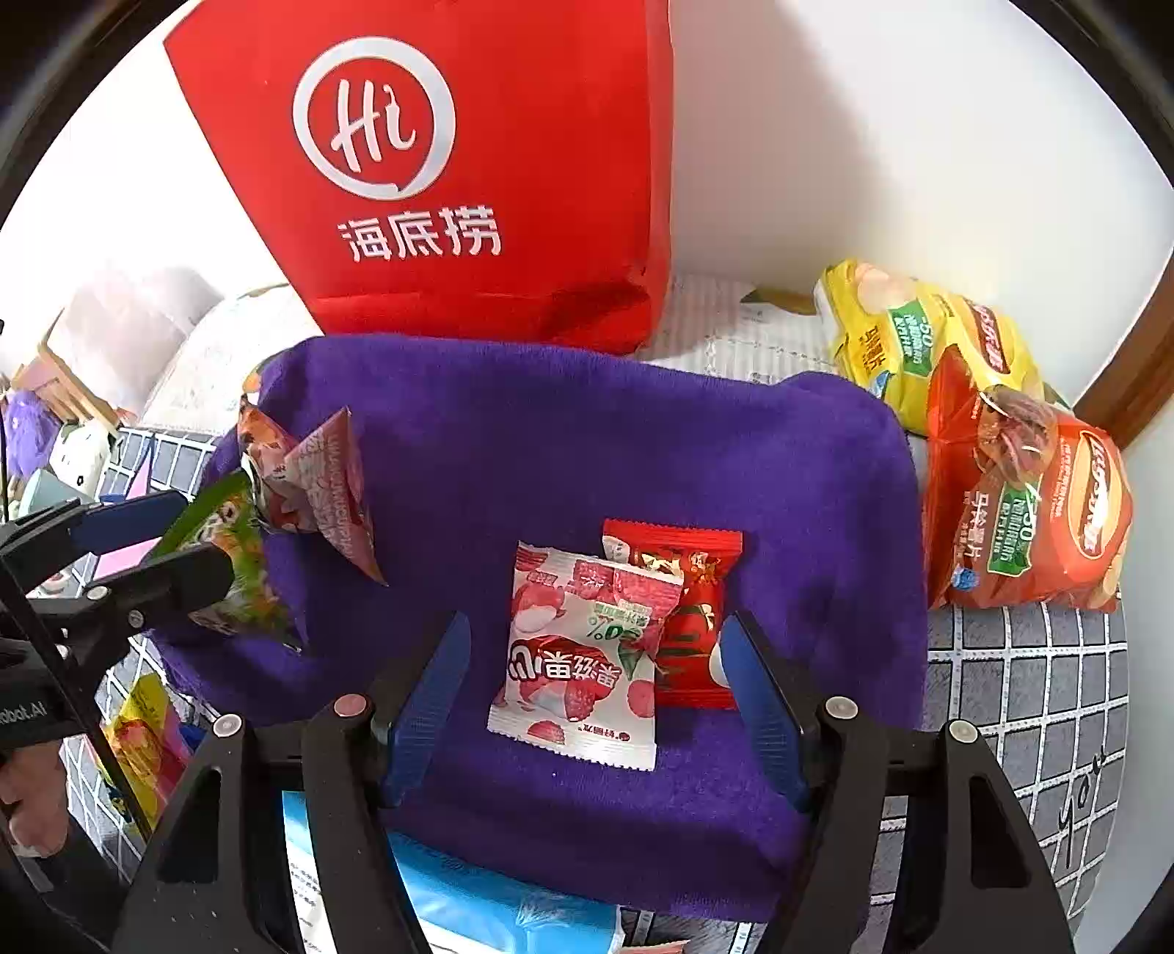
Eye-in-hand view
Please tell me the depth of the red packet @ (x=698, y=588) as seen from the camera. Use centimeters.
16.1 centimeters
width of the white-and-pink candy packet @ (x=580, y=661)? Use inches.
2.1 inches
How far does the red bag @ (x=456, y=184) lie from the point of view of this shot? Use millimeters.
148 millimeters
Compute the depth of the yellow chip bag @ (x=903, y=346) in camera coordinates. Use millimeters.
178 millimeters
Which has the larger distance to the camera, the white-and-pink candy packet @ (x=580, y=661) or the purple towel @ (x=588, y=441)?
the purple towel
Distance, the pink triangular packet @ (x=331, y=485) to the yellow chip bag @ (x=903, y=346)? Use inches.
10.6 inches
